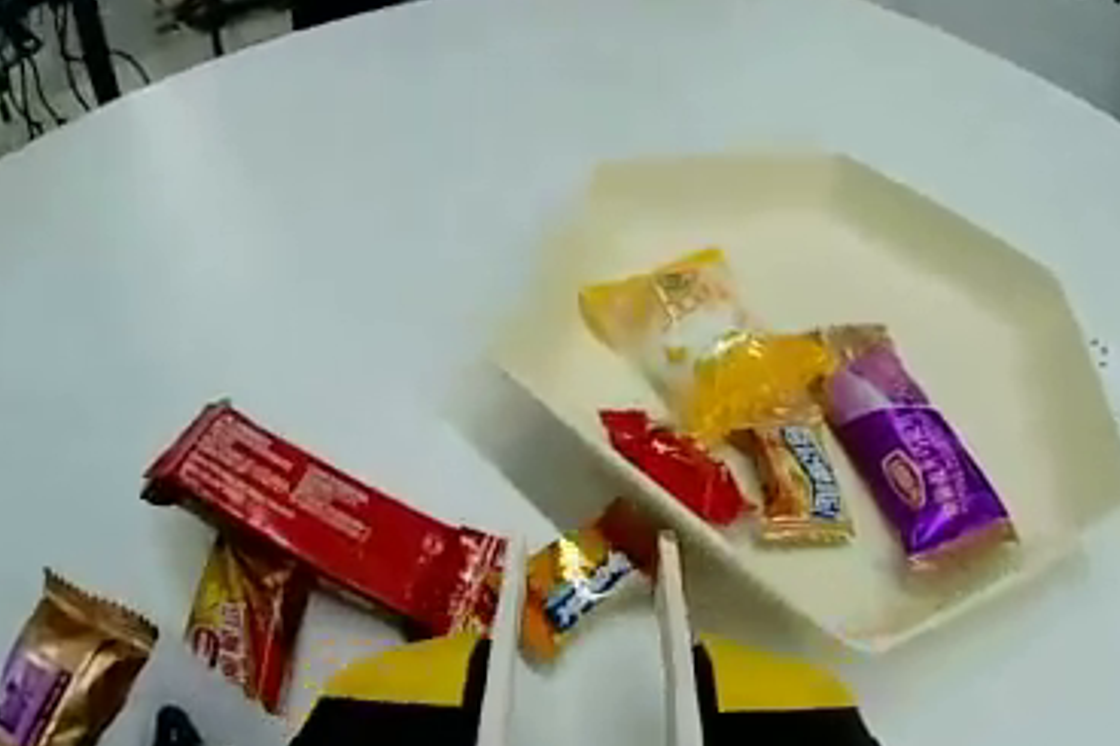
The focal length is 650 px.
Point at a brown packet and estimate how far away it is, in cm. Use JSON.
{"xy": [74, 665], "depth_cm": 11.0}
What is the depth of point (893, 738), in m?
0.123
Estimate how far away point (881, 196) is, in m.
0.254
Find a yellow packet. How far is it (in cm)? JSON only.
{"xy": [728, 376], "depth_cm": 17.9}
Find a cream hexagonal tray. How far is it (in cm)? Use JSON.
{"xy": [829, 245], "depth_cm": 26.1}
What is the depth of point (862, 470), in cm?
17.2
